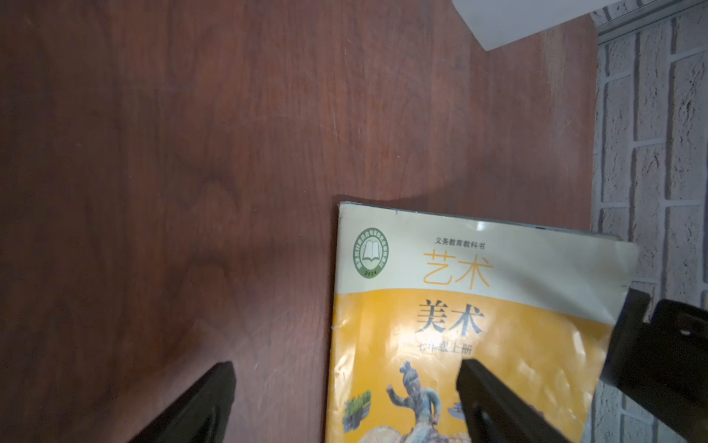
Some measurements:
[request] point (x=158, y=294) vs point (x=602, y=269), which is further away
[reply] Point (x=602, y=269).
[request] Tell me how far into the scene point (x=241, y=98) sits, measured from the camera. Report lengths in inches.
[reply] Around 4.5 inches.
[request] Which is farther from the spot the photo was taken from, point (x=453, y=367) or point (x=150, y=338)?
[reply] Point (x=453, y=367).
